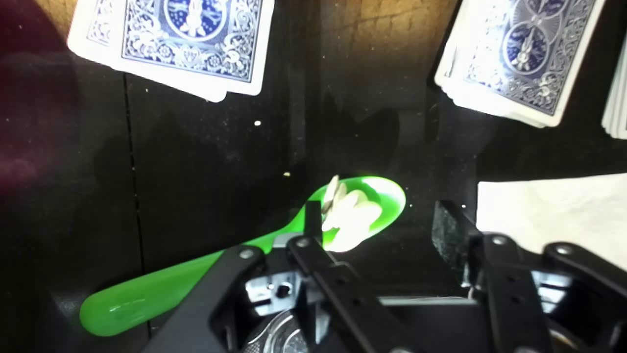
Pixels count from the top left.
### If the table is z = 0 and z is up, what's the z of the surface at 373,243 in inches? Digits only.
0.0

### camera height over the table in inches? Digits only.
6.8

